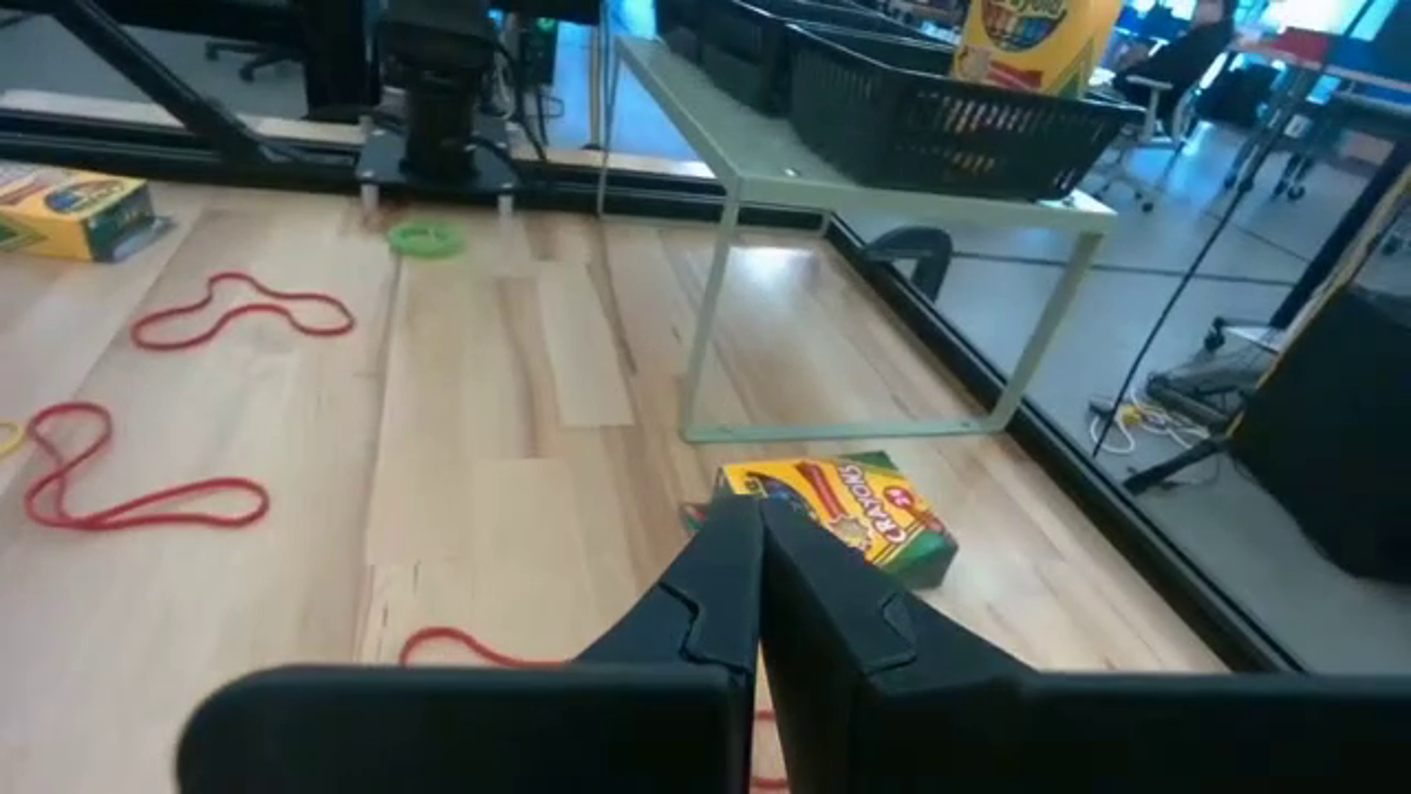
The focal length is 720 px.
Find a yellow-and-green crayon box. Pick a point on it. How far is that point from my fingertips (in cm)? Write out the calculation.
Where the fingertips would meet: pixel (769, 523), depth ≈ 10.9 cm
Yellow-and-green crayon box: pixel (1030, 40), depth ≈ 35.6 cm
Ahead = object depth − fingertip depth = 35.6 − 10.9 = 24.7 cm
Right of the fingertips ≈ 15.5 cm
Down from the fingertips ≈ -19.9 cm
Total distance = √(ahead² + right² + down²) = √(24.7² + 15.5² + (-19.9)²) = 35.3 cm
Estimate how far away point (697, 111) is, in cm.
40.8
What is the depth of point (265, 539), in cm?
29.7
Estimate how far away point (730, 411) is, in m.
0.44
